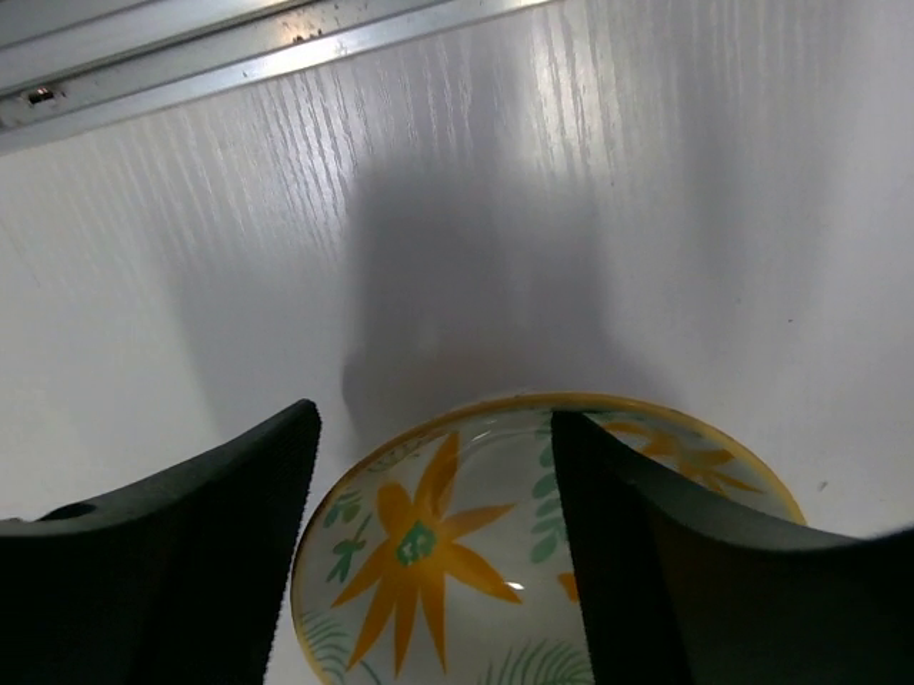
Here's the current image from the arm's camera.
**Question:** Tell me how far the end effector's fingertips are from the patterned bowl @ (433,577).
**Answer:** It measures 61 millimetres.

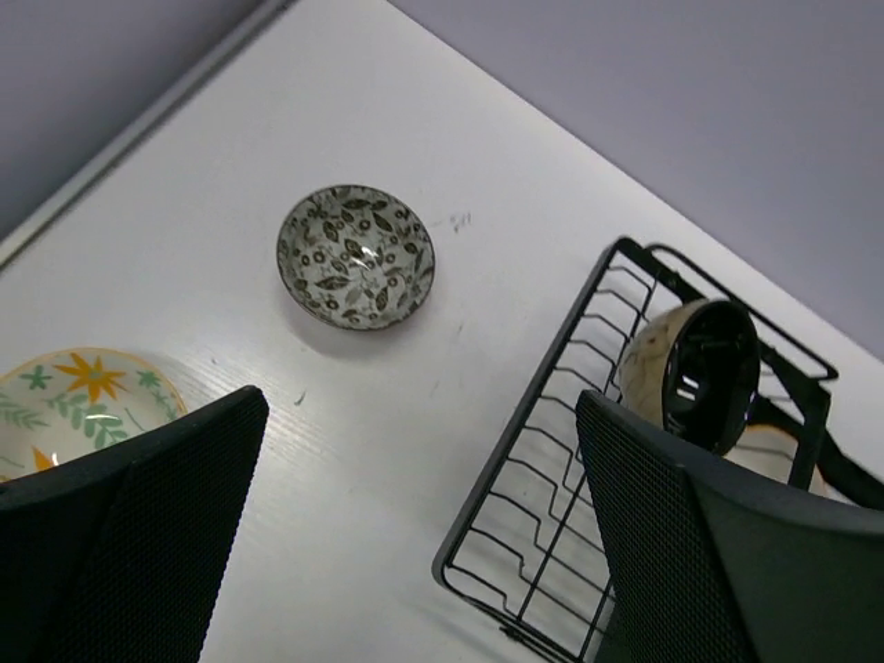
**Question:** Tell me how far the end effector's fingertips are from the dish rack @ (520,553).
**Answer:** It measures 328 millimetres.

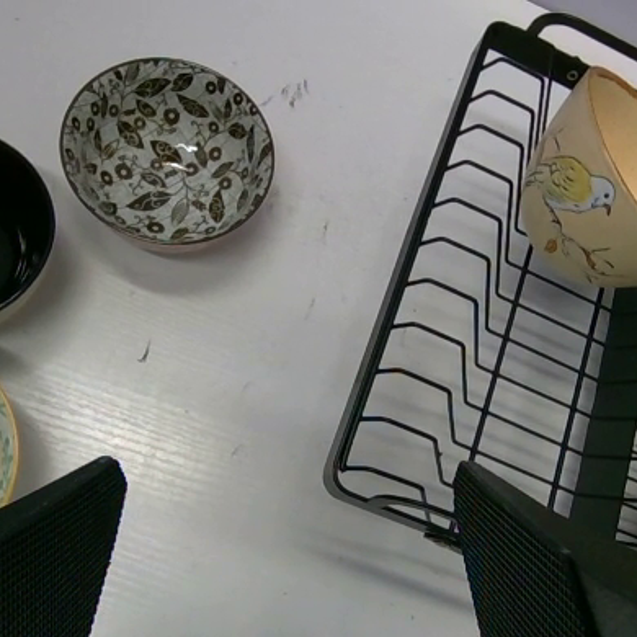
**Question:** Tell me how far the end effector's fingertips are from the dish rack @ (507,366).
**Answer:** It measures 318 millimetres.

